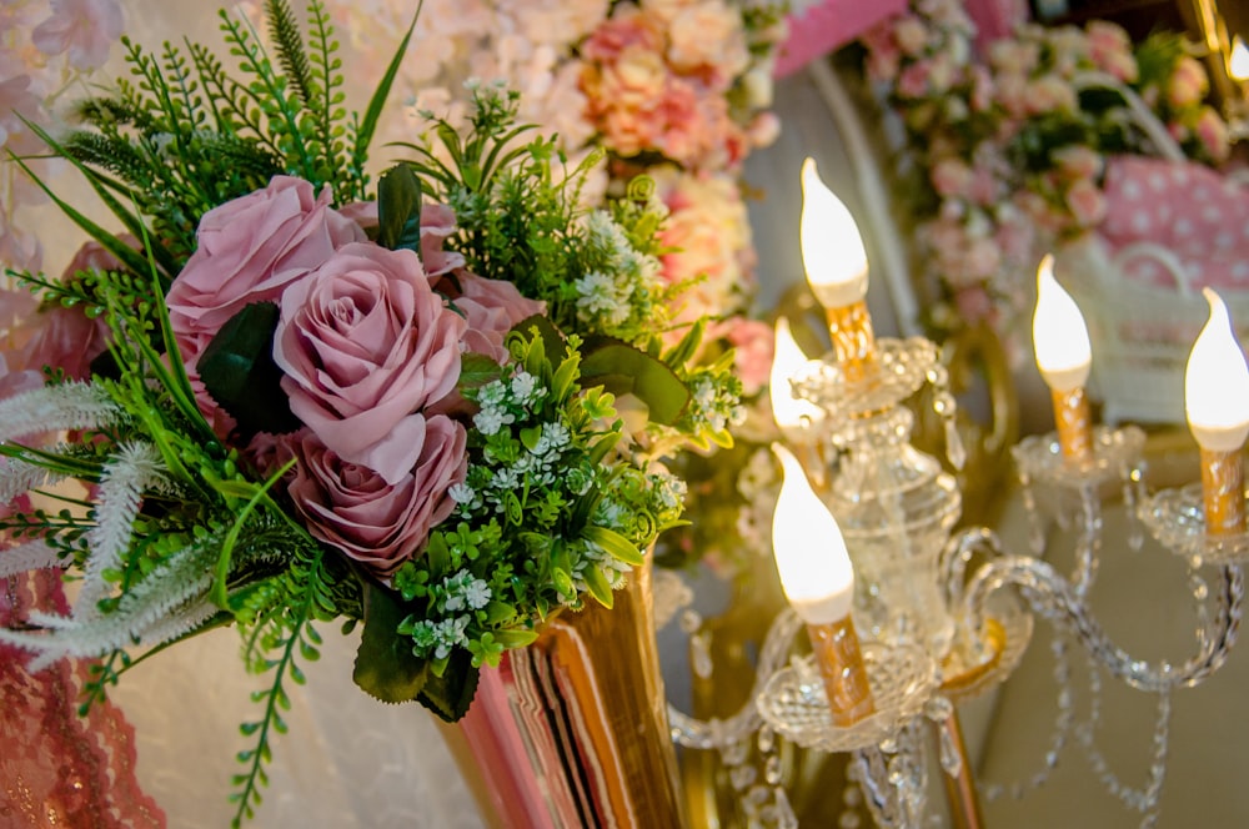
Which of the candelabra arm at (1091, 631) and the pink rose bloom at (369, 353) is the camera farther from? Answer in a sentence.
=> Of the candelabra arm at (1091, 631) and the pink rose bloom at (369, 353), the one farther from the camera is the candelabra arm.
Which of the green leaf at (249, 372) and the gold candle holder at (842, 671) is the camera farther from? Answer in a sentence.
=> Of the green leaf at (249, 372) and the gold candle holder at (842, 671), the one farther from the camera is the gold candle holder.
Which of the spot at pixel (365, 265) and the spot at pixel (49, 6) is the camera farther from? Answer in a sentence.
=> Of the spot at pixel (365, 265) and the spot at pixel (49, 6), the one farther from the camera is the spot at pixel (49, 6).
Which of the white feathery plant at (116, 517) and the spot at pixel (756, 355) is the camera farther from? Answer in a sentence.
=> Of the white feathery plant at (116, 517) and the spot at pixel (756, 355), the one farther from the camera is the spot at pixel (756, 355).
